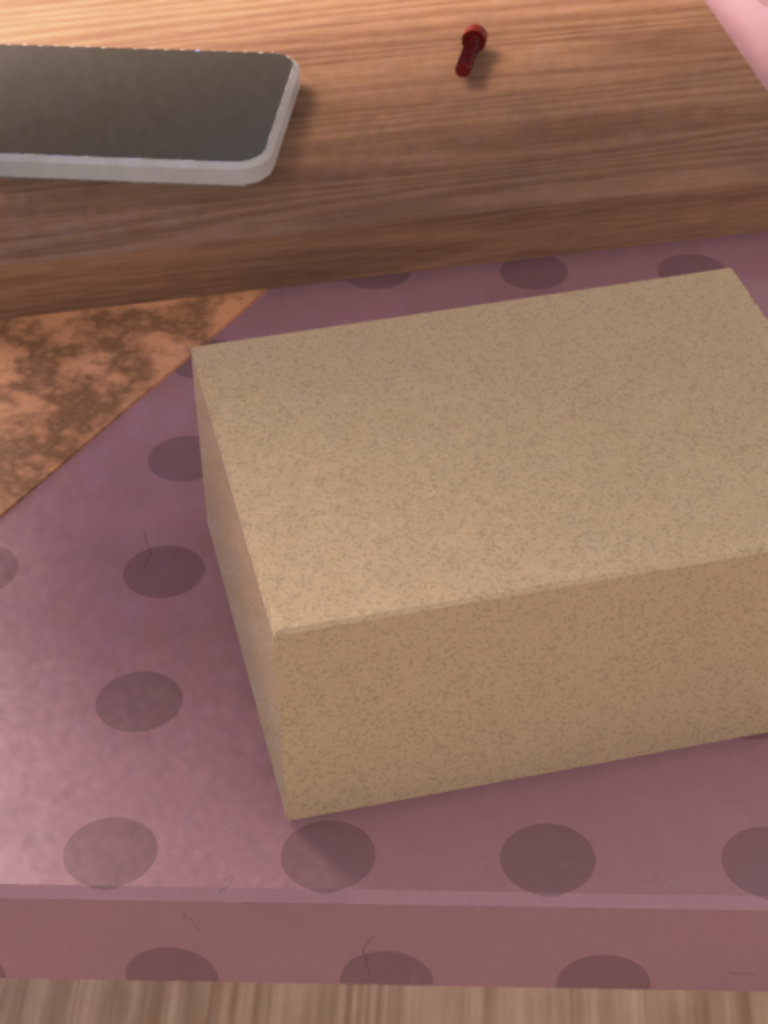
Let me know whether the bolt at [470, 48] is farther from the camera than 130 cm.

No

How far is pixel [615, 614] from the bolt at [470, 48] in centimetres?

29.1

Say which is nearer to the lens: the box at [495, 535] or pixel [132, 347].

box at [495, 535]

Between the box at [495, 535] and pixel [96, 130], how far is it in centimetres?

25.0

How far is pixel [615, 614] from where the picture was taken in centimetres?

42.7

